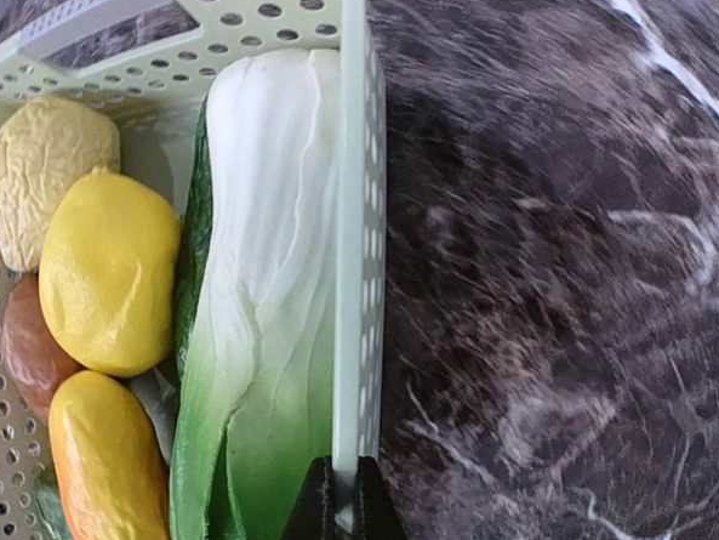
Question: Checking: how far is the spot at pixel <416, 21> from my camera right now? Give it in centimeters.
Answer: 15.8 cm.

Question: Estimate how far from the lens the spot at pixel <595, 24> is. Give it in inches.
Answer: 5.5 in.

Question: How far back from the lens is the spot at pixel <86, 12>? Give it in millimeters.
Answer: 105 mm.

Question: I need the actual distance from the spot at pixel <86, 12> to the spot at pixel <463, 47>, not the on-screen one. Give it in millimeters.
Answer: 149 mm.

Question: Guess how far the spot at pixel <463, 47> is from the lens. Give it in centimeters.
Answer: 15.4 cm.

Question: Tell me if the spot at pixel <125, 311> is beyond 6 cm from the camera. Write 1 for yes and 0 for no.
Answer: 1

